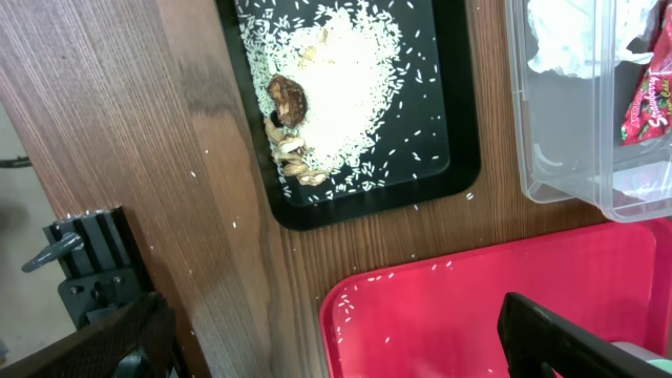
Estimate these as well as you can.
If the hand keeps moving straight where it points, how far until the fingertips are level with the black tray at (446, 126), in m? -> 0.255
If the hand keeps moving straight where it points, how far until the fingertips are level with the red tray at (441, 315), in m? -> 0.213
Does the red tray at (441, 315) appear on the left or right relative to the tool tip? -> right
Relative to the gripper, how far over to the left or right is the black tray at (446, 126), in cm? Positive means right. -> 10.7
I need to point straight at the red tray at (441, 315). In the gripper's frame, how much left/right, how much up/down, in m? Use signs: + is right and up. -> (0.119, -0.225)
